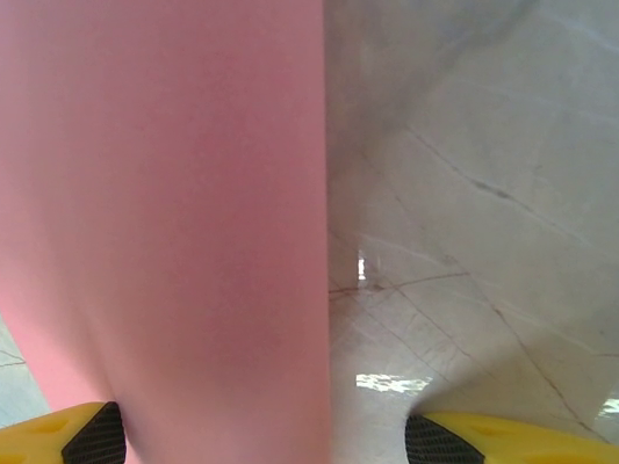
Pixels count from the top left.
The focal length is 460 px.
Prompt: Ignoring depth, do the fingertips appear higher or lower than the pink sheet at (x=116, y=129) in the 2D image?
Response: Lower

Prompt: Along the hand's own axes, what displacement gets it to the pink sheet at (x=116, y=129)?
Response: 26 mm to the left / 58 mm up / 8 mm forward

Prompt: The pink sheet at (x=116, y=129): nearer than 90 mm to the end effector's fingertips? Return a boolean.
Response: True

